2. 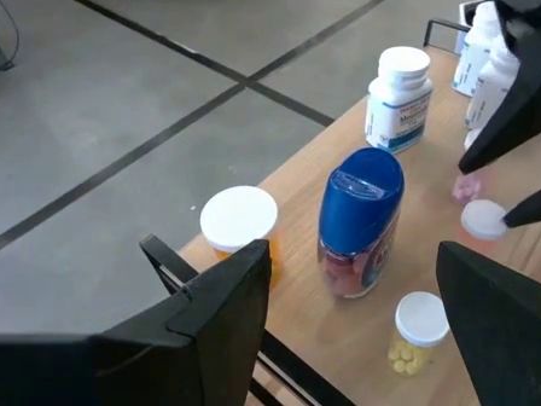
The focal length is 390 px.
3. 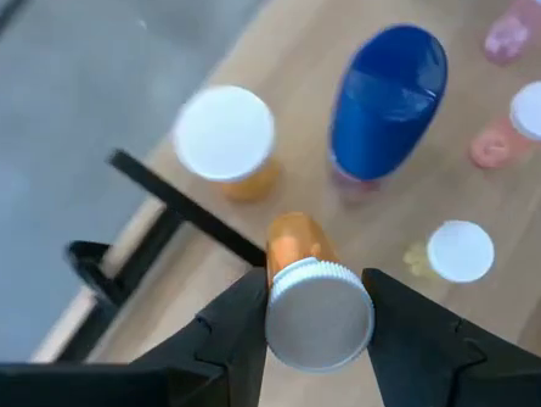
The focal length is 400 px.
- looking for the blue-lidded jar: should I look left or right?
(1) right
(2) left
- 1
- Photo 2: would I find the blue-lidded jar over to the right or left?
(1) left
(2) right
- 2
